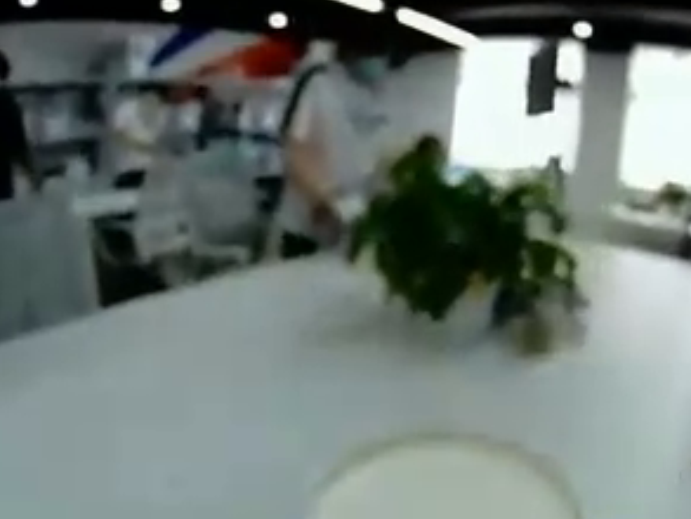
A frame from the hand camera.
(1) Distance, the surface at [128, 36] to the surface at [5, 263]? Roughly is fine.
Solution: 4.4 metres
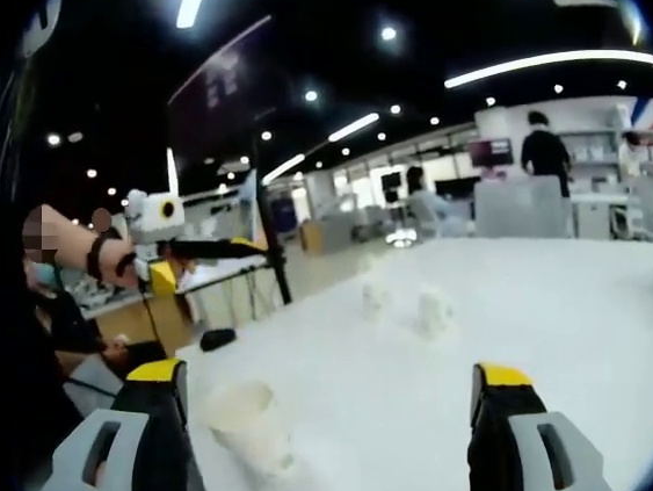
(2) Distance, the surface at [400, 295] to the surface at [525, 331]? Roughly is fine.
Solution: 0.3 metres
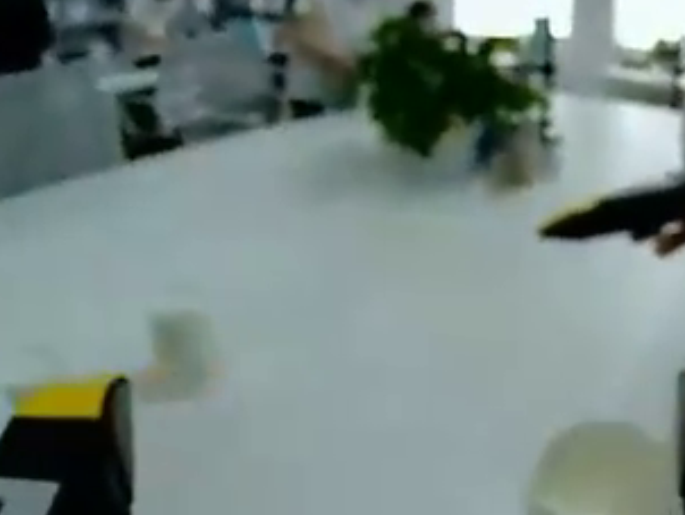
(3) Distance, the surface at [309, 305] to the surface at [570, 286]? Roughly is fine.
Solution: 0.3 metres
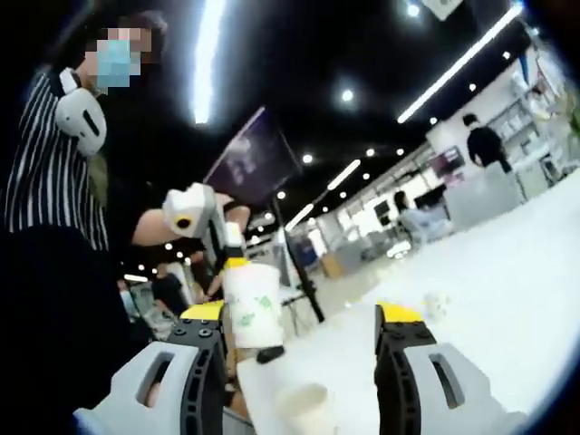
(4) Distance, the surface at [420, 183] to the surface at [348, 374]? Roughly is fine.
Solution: 5.6 metres
